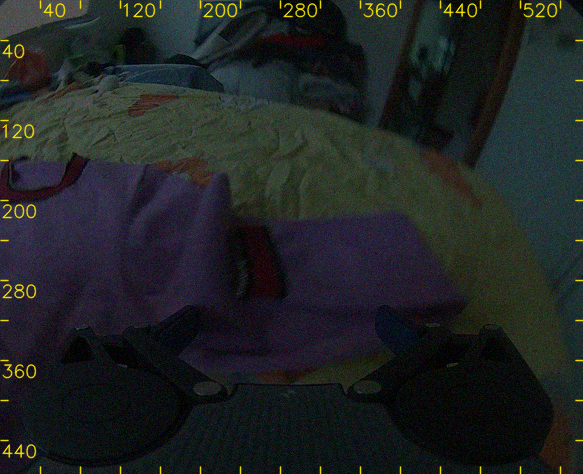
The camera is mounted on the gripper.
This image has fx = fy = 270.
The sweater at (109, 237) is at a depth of 18.8 centimeters.
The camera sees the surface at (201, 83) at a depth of 76.3 centimeters.
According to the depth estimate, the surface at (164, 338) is 9.1 centimeters from the camera.
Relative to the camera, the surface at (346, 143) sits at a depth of 39.7 centimeters.
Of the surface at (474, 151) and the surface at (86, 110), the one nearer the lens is the surface at (86, 110).
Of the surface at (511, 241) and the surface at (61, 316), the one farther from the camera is the surface at (511, 241).
